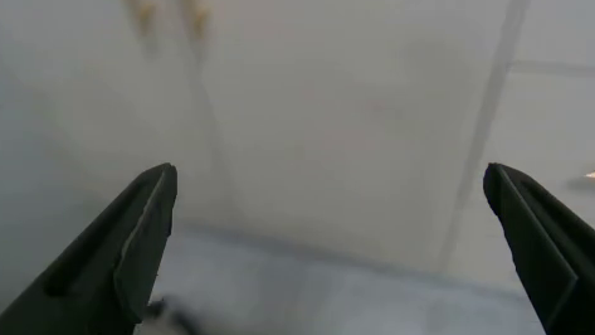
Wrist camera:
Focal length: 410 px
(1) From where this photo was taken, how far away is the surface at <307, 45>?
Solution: about 480 millimeters
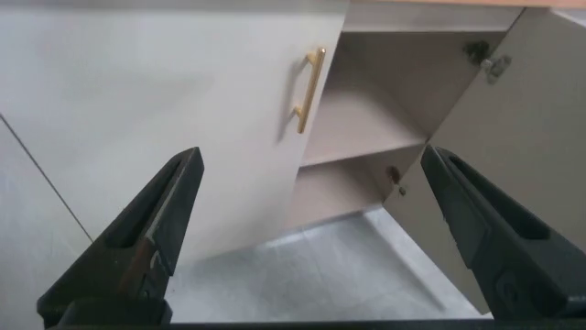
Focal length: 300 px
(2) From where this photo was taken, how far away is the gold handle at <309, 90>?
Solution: about 426 millimeters
